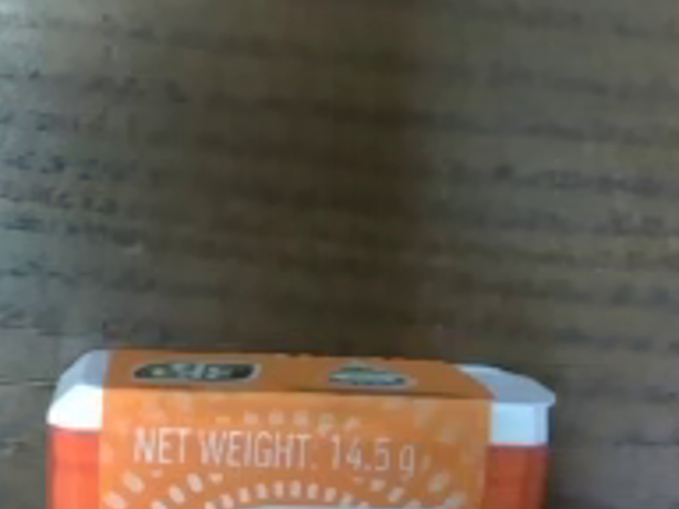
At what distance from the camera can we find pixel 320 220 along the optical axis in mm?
100

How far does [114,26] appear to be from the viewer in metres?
0.094

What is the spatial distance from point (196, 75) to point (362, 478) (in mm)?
36

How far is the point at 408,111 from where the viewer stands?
10.0cm

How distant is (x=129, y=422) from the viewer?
8.2cm

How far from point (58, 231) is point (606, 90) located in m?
0.049

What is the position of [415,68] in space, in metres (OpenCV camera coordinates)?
(0.006, -0.016, 0.100)

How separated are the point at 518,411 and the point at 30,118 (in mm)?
46

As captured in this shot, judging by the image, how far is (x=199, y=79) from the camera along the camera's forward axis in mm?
96

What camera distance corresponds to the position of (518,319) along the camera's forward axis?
0.341 feet

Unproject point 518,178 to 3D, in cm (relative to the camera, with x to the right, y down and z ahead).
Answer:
(1.5, -0.7, 10.2)

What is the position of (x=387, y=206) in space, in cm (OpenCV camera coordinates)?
(0.4, -0.4, 10.1)

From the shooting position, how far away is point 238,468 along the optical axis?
0.083 m

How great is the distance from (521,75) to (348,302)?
2.5 cm

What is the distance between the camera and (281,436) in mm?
83

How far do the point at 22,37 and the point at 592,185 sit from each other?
0.051m

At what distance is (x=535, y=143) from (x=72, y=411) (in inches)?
1.84

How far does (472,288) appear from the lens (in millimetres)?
103

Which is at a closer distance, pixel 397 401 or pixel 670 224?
pixel 397 401
